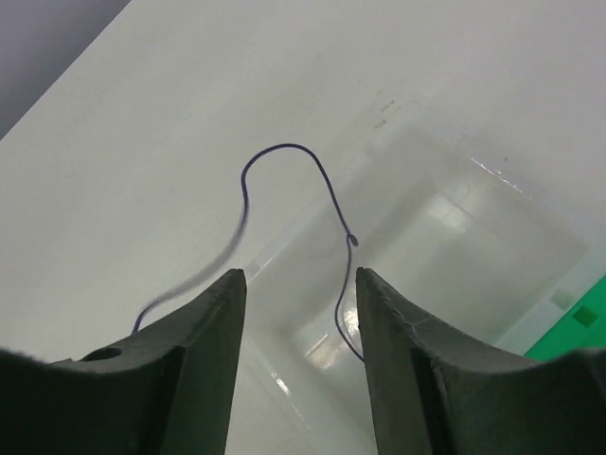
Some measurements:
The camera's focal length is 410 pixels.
1. In this picture, how far from the camera is point (131, 132)? Measure in inches. Return JSON.
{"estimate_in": 15.4}
2. How far are point (331, 170) and point (23, 131) from each other? Measure in inches. Return JSON.
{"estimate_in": 14.3}
3. Give the depth of point (23, 131) relative to the camera. Measure in inches. Return JSON.
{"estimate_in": 17.6}
